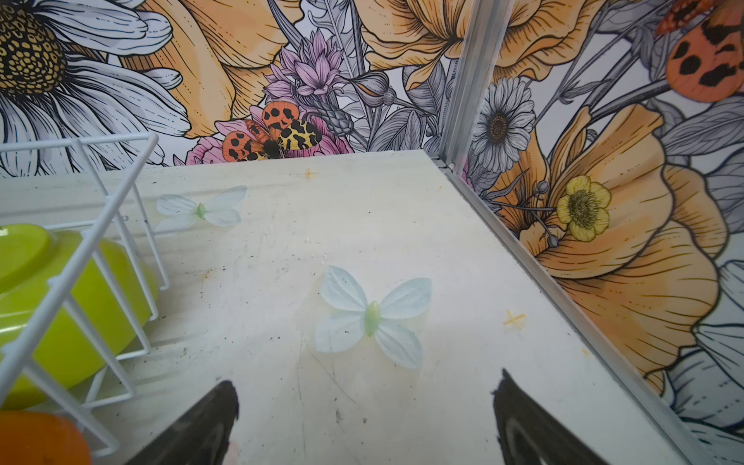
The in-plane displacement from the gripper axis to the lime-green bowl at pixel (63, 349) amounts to 16.5 centimeters left and 2.4 centimeters down.
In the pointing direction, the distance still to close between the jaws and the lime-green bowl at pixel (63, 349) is 4.5 centimeters.
